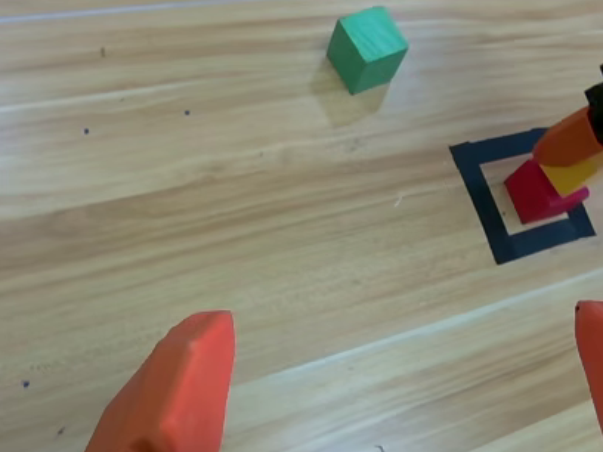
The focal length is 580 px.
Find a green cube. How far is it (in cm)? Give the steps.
Position in the image: (367, 48)
Endpoints: (346, 16), (387, 81)
Size in the image = sqrt((387 - 346)^2 + (81 - 16)^2) = 77 px
Physical size: about 5.6 cm
Depth = focal length * physical size / size in the image = 580 * 5.6 / 77 = 42.2 cm
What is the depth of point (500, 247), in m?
0.451
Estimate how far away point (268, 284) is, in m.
0.390
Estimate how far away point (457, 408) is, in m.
0.404
